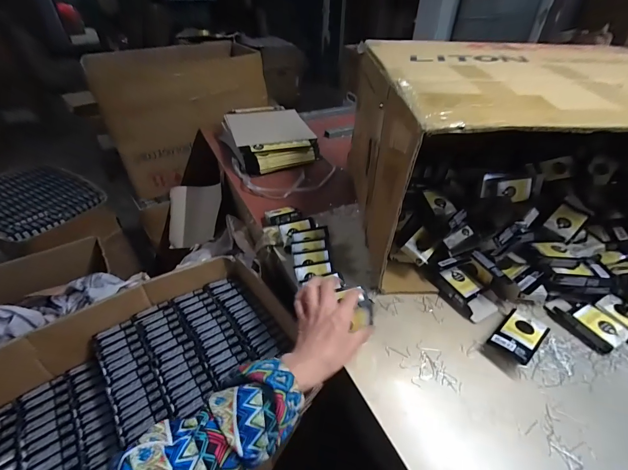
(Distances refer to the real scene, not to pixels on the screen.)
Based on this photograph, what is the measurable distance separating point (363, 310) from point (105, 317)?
540 millimetres

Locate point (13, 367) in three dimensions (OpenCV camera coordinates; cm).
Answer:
(-53.2, 23.4, 54.1)

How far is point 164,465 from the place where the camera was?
0.267 m

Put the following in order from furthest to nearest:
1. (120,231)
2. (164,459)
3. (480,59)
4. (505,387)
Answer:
1. (120,231)
2. (480,59)
3. (505,387)
4. (164,459)

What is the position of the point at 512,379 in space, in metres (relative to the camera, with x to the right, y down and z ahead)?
(0.277, 0.202, 0.427)

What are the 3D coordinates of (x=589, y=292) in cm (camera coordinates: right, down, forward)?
(45.9, 9.7, 50.9)

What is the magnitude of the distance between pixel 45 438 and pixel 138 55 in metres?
1.115

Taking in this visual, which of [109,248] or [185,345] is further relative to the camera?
[109,248]

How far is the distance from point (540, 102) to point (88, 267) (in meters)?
1.302

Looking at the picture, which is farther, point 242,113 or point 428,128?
point 242,113

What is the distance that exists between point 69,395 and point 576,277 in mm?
918

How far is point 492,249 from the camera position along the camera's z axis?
0.527 meters

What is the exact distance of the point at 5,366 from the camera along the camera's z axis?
536mm

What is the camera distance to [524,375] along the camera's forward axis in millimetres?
432

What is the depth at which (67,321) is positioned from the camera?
57.0cm

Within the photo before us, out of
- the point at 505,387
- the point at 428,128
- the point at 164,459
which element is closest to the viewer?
the point at 164,459

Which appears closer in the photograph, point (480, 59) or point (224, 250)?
point (480, 59)

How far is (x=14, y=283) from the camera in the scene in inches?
34.76

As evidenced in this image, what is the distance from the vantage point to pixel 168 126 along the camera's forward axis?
1250 millimetres

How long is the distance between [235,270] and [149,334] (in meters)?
0.206

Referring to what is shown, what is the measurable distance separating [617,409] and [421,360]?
0.251m

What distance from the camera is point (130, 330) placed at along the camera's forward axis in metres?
0.605

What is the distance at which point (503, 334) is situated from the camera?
46.0cm
